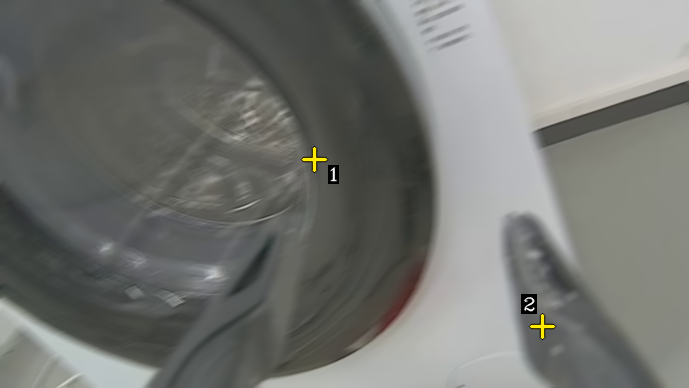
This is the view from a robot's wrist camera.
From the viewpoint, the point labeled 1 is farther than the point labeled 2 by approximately 31.0 cm.
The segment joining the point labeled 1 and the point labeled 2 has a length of 31.9 cm.
